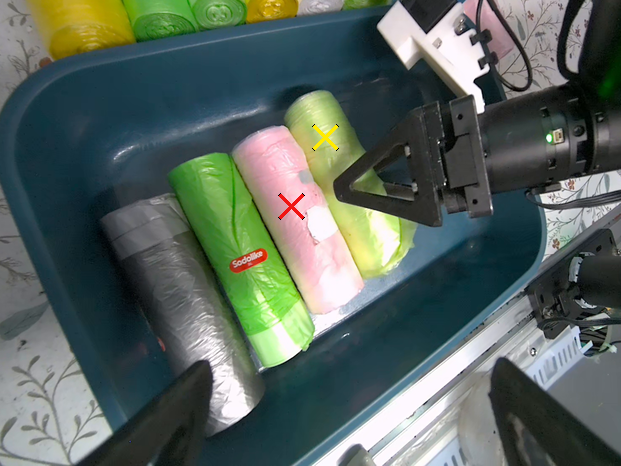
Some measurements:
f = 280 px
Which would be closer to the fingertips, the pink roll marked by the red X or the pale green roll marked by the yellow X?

the pink roll

